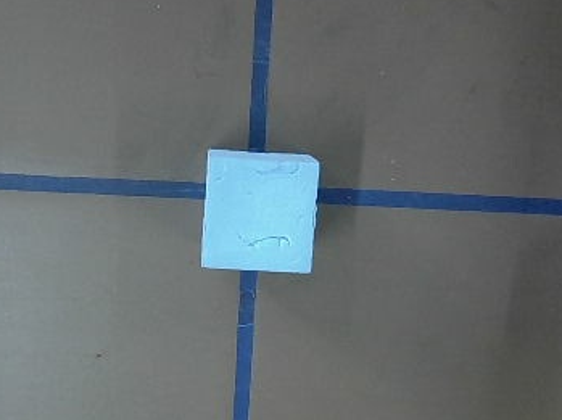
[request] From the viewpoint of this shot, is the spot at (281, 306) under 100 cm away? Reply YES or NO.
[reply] YES.
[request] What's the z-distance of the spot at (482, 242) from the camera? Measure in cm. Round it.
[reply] 47 cm.
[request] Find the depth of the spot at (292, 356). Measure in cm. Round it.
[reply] 48 cm.
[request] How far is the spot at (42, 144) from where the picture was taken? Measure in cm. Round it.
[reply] 44 cm.
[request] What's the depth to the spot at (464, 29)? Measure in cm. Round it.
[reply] 45 cm.
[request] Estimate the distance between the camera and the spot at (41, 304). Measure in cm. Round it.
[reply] 46 cm.
